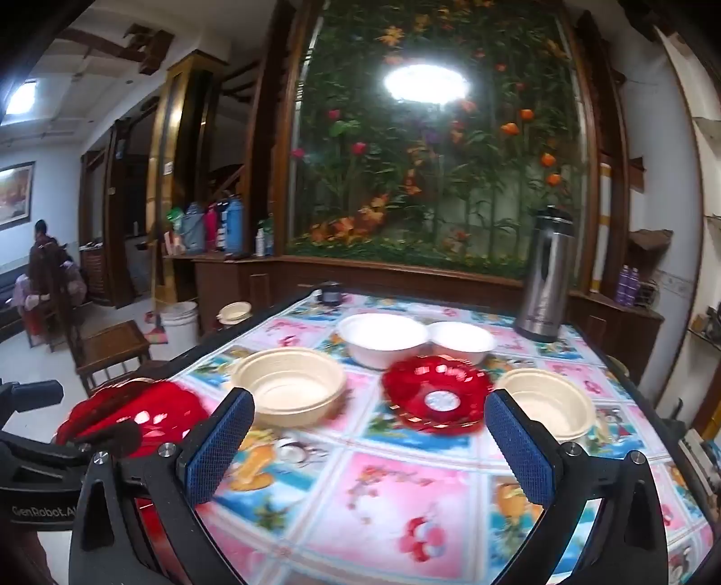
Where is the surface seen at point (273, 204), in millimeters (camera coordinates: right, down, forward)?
(-551, -620, 1479)

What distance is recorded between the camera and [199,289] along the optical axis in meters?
1.601

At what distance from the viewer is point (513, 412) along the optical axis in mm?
83

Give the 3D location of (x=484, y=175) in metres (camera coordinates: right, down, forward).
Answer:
(0.591, -0.679, 1.197)

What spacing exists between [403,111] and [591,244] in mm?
1216

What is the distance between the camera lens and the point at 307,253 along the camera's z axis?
1.559m

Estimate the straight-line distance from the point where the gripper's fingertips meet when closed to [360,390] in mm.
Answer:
269

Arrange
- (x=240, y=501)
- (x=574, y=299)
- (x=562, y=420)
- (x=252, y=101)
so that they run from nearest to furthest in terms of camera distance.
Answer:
(x=240, y=501), (x=562, y=420), (x=574, y=299), (x=252, y=101)

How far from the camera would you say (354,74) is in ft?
3.817

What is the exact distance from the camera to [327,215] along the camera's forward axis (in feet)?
4.882

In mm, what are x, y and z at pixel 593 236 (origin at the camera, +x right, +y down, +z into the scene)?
(1188, -384, 1064)

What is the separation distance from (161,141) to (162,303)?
1.388m

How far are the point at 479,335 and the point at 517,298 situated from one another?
93.0 cm

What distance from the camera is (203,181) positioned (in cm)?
184.3

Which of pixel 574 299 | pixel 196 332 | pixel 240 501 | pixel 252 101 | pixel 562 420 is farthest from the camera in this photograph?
pixel 196 332

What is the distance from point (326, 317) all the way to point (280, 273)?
104.4 cm

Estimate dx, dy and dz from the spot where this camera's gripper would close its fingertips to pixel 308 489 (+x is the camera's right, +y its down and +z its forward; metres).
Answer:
(-0.058, 0.135, 0.091)

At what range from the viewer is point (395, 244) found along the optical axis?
1.435 metres

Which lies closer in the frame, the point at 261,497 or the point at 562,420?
the point at 261,497

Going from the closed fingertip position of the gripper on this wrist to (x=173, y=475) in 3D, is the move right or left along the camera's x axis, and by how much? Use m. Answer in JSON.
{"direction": "left", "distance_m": 0.053}

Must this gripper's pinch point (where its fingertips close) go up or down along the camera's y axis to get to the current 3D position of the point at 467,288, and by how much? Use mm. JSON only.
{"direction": "up", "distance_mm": 140}

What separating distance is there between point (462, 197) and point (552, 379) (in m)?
1.184

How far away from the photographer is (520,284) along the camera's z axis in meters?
1.246

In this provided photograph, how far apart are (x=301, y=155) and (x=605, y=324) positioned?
76.06 inches

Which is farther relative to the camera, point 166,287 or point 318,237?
point 166,287

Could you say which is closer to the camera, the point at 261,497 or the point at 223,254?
the point at 261,497

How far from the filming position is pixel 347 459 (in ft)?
0.863
